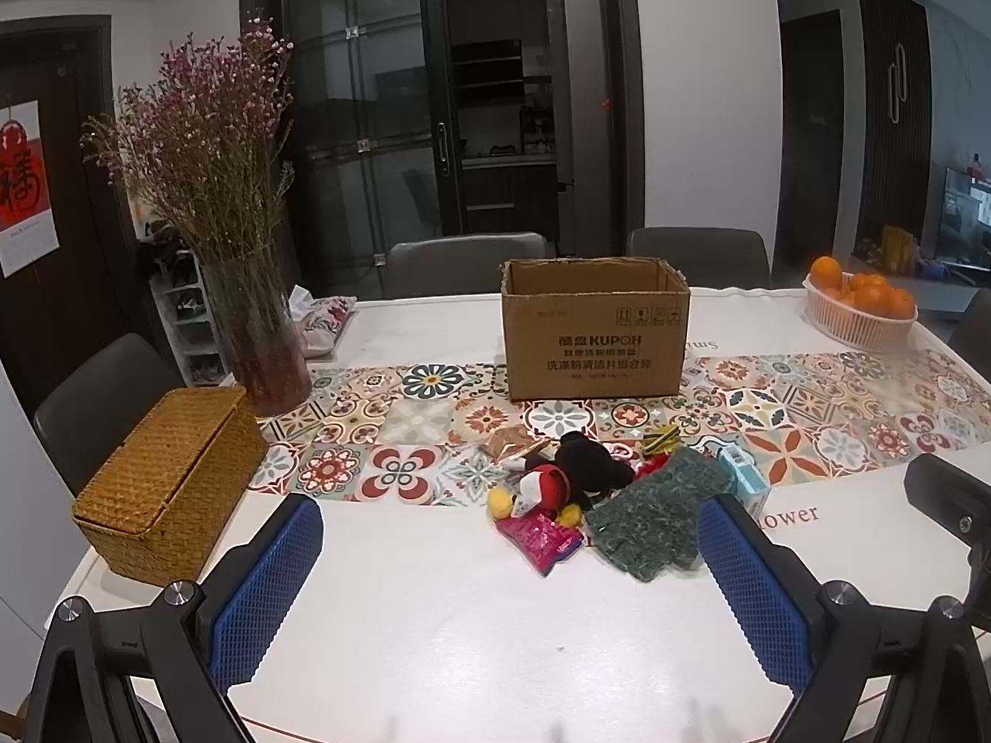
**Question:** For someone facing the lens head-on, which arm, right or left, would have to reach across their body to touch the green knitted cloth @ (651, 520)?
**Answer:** right

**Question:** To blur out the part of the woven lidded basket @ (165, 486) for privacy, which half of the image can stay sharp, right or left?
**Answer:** right

